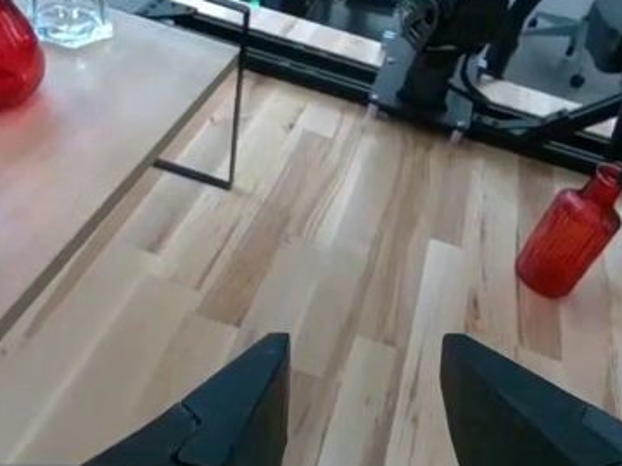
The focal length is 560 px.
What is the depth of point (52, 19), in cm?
40.0
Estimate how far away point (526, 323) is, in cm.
50.2
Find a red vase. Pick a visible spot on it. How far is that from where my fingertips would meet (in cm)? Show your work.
Where the fingertips would meet: pixel (375, 359), depth ≈ 11.0 cm
Red vase: pixel (574, 232), depth ≈ 48.2 cm
Ahead = object depth - fingertip depth = 48.2 - 11.0 = 37.2 cm
Right of the fingertips ≈ 20.7 cm
Down from the fingertips ≈ -4.5 cm
Total distance = √(ahead² + right² + down²) = √(37.2² + 20.7² + (-4.5)²) = 42.8 cm
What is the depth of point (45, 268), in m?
0.271
